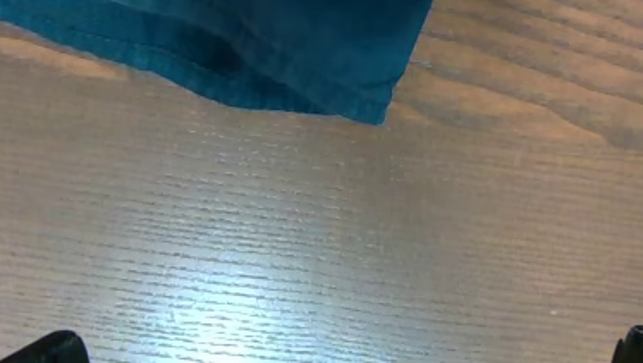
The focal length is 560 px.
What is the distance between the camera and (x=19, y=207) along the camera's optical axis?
24.7 cm

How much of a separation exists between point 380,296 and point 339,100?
0.095m

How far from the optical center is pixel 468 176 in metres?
0.257

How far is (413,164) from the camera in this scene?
0.254 metres

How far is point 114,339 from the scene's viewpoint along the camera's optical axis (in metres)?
0.256

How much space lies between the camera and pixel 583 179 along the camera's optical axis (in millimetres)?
260

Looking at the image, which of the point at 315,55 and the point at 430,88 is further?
the point at 430,88

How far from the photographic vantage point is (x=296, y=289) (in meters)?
0.258

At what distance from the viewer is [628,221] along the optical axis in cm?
26.3

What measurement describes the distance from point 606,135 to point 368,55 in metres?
0.127

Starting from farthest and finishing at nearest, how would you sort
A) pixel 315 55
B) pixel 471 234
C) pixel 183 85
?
pixel 471 234 → pixel 183 85 → pixel 315 55

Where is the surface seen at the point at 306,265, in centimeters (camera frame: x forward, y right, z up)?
(25.7, -0.6, -3.8)

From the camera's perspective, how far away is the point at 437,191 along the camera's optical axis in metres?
0.257

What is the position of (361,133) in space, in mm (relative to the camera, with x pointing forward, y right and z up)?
(252, 19, 22)

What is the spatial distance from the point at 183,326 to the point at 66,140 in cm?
9.6

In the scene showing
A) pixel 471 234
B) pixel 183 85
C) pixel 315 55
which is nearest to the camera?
pixel 315 55

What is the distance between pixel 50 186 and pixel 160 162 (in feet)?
0.156

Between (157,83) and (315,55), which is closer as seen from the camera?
(315,55)

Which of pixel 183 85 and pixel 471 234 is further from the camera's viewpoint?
pixel 471 234

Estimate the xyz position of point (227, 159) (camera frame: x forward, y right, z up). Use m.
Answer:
(0.250, -0.041, 0.010)

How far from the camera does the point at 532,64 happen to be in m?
0.252

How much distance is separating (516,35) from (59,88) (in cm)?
20.4

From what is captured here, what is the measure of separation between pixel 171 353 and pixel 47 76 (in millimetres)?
132
